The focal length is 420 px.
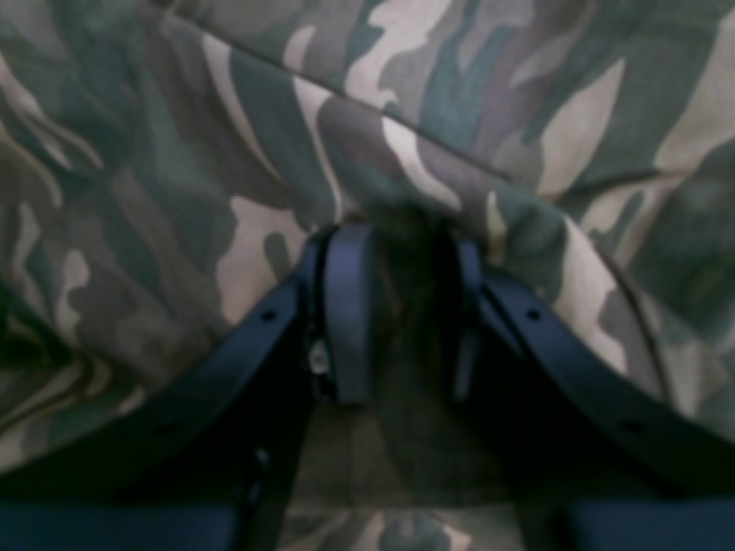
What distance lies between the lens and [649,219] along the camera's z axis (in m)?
0.100

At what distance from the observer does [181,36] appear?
114 millimetres

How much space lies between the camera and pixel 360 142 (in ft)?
0.344

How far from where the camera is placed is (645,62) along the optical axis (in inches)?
3.64

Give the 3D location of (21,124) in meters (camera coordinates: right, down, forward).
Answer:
(-0.102, -0.045, 0.131)

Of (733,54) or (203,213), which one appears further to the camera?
(203,213)

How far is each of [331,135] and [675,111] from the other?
8.3 cm

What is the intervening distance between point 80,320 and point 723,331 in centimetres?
18.1

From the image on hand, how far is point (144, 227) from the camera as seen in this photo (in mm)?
130

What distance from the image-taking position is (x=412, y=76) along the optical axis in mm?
103

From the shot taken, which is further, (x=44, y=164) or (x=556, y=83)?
(x=44, y=164)

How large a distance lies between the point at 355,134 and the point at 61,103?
0.288 ft

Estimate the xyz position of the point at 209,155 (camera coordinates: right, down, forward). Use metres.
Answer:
(-0.044, -0.033, 0.121)

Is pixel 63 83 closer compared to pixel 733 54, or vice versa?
pixel 733 54

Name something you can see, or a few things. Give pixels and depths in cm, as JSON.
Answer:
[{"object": "t-shirt", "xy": [599, 137], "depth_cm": 9.7}]

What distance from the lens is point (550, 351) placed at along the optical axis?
0.069 meters

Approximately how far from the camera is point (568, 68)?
9.7 centimetres

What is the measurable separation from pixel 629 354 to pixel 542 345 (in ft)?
0.145
